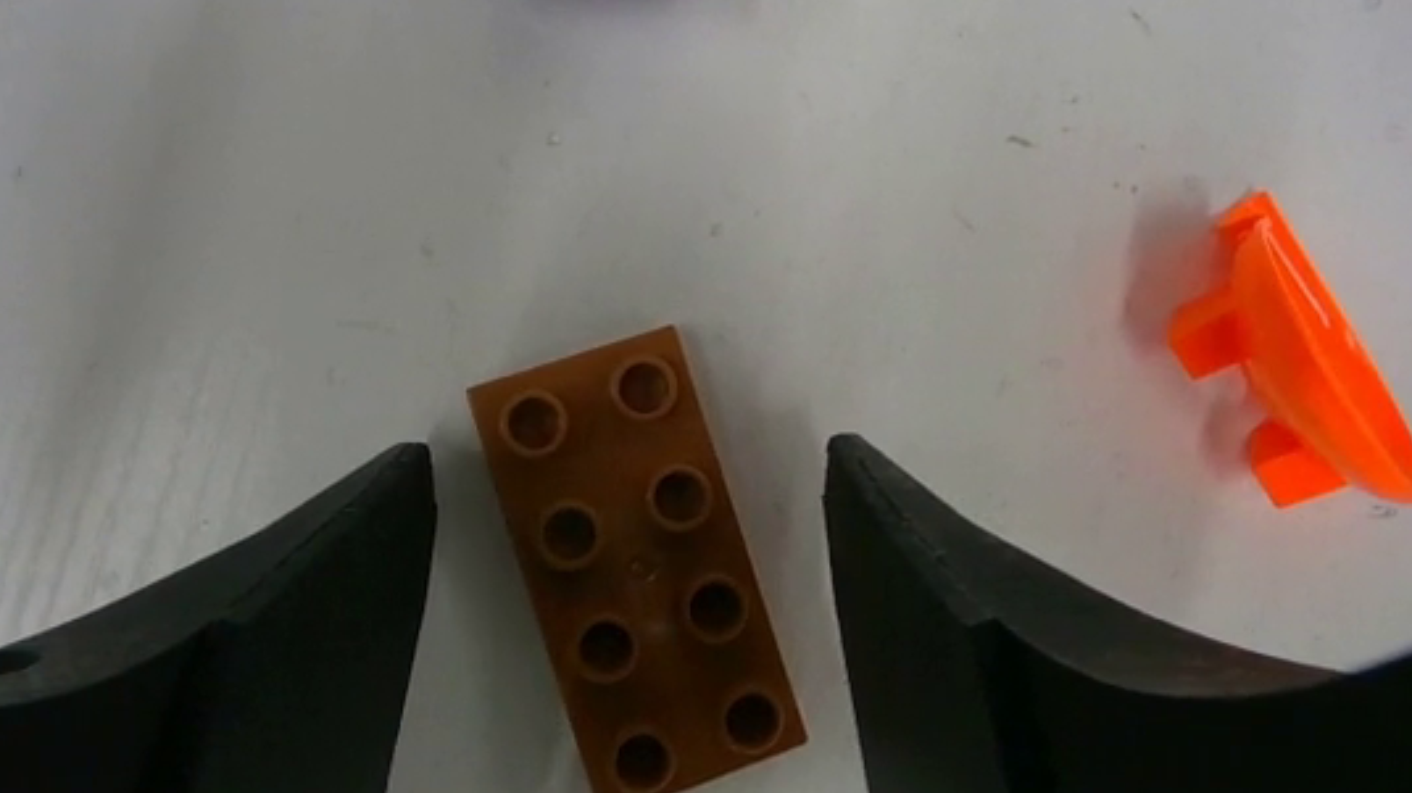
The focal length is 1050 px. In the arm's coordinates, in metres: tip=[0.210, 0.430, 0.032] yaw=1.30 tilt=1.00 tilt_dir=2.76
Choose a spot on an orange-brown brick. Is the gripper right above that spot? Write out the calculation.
Orange-brown brick: pixel (599, 449)
Going straight down, the gripper lands at: (630, 466)
Error right in the picture ≈ -0.005 m
Error up in the picture ≈ 0.002 m
Picture right, in the arm's axes = (cos(yaw), sin(yaw)) = (cos(1.30), sin(1.30)) = (0.267, 0.964)
Picture up, in the arm's axes = (-sin(yaw), cos(yaw)) = (-0.964, 0.267)
Move = error right × picture right + error up × picture up = -0.005 × (0.267, 0.964) + 0.002 × (-0.964, 0.267) = (-0.003, -0.004) m
Goal = tip + move = (0.210, 0.430) + (-0.003, -0.004) = (0.207, 0.426) m
Distance to move = √((-0.003)² + (-0.004)²) = 0.005 m
Lined up (within 0.02 m)? 0.005 < 0.02, so yes
